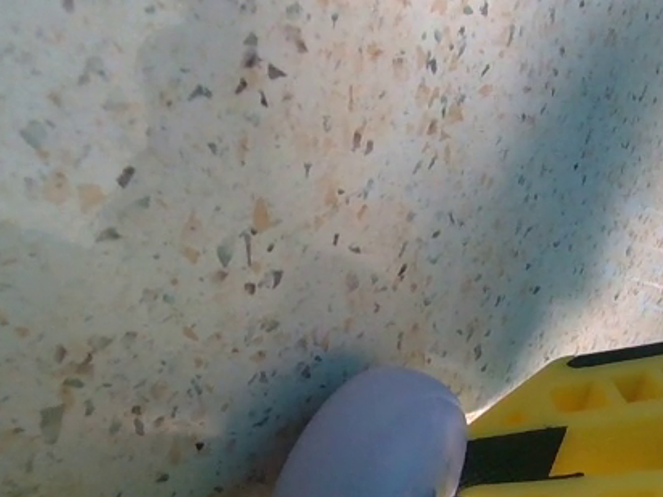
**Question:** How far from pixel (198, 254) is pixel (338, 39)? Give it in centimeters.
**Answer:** 3.3 centimeters.

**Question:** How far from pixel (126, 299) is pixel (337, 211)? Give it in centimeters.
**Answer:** 3.4 centimeters.

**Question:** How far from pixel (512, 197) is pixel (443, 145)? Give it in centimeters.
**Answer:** 3.3 centimeters.

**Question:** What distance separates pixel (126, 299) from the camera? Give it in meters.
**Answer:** 0.069 meters.

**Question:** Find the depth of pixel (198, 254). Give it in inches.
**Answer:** 3.0 inches.

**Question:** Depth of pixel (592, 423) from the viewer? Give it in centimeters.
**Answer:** 11.3 centimeters.

